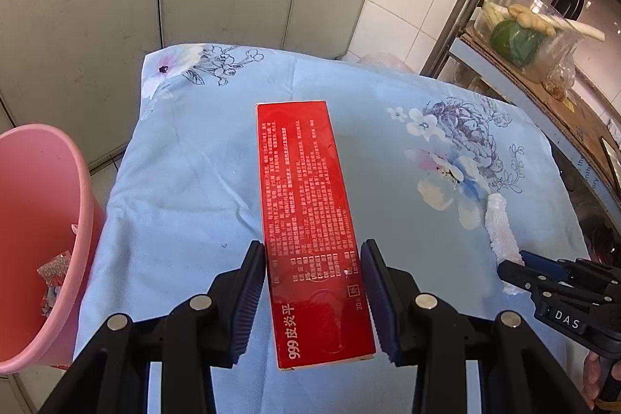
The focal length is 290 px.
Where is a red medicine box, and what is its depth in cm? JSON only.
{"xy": [320, 307], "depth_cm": 11.2}
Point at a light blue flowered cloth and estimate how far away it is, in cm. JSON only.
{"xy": [424, 150], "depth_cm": 28.0}
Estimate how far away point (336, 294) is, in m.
0.115
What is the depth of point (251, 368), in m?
0.137
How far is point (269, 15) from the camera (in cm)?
73.0
